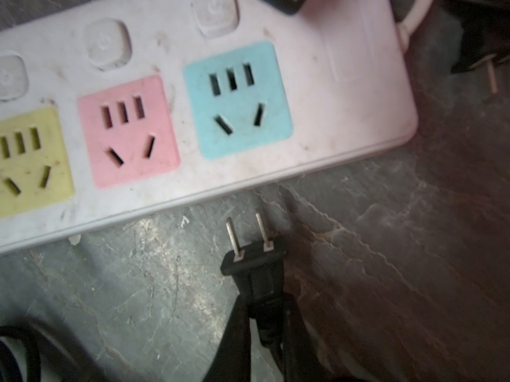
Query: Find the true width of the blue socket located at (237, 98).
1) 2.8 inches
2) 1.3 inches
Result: 2)
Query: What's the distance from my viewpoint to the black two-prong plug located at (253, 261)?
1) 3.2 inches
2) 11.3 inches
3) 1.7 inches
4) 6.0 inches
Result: 1)
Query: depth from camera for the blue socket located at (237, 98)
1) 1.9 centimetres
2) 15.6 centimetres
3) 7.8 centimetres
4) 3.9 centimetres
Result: 3)
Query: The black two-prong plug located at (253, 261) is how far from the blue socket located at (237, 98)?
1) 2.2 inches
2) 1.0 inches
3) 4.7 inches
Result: 1)
